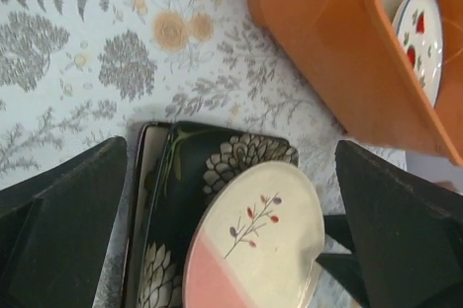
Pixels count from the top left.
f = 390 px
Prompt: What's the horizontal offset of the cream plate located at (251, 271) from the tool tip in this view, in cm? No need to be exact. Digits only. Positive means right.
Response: 2

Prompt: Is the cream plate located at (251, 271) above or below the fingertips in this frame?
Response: Below

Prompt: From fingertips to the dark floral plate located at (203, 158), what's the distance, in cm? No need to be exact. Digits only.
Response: 24

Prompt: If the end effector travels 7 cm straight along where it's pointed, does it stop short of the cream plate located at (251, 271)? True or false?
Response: False

